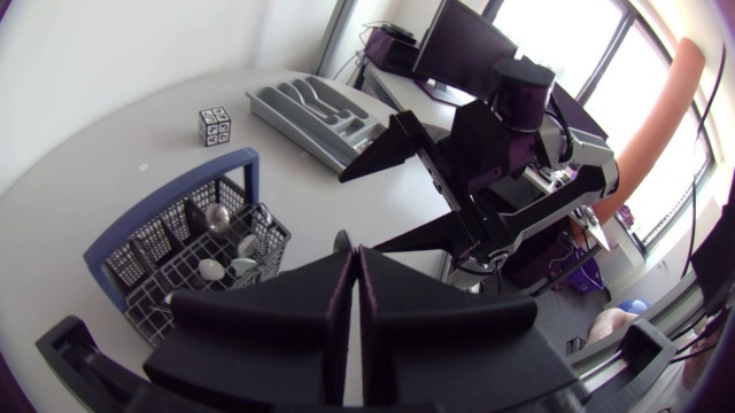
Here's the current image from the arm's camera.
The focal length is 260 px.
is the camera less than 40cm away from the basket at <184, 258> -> yes
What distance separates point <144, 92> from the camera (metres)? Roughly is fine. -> 0.53m
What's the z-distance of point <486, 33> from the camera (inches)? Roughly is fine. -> 44in
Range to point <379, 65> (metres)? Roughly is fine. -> 1.31m
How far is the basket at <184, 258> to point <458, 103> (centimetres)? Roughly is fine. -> 156cm
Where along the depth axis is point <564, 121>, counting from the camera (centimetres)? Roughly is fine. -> 20cm
